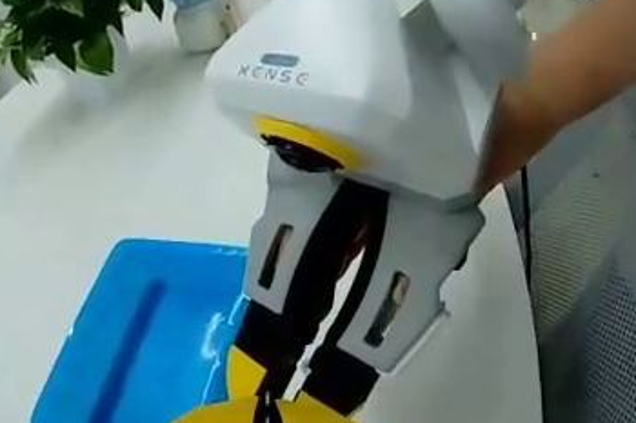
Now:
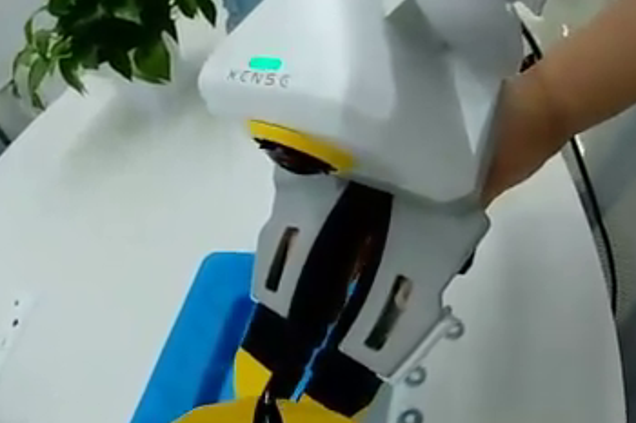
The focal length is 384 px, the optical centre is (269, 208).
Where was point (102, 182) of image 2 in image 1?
[45, 171]
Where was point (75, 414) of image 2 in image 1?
[5, 393]
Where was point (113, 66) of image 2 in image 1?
[59, 57]
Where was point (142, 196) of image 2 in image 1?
[79, 186]
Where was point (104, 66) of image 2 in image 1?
[50, 57]
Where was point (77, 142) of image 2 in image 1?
[26, 131]
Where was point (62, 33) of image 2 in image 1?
[16, 24]
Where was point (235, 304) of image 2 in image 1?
[148, 289]
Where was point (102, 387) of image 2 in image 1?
[29, 367]
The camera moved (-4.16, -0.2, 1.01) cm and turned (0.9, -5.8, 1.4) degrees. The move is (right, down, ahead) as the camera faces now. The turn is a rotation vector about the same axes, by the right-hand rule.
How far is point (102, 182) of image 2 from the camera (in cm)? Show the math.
Match in image 1: (45, 171)
Lens distortion: too large to triangulate
Depth ≈ 54.4 cm
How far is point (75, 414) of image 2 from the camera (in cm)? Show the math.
Match in image 1: (5, 393)
Lens distortion: too large to triangulate
Depth ≈ 27.9 cm
